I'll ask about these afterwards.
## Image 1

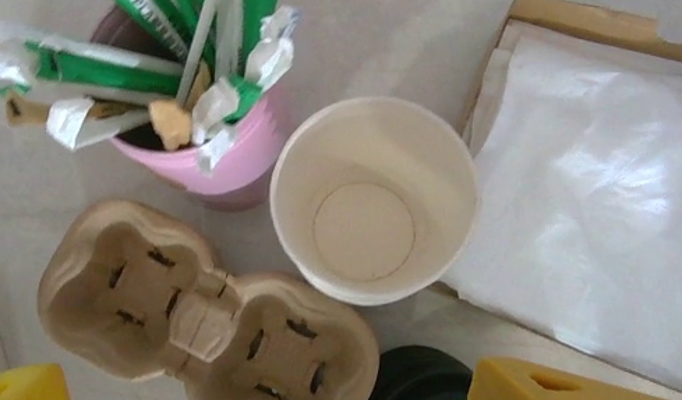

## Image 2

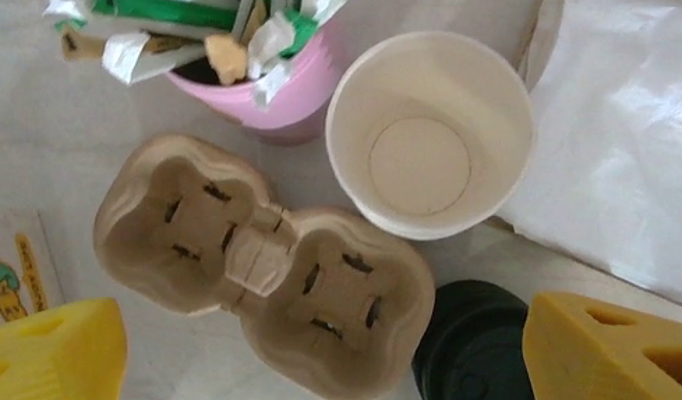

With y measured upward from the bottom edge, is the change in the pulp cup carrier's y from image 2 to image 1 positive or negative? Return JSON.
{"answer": "negative"}

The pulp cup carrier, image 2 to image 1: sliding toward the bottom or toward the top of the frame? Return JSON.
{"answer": "toward the bottom"}

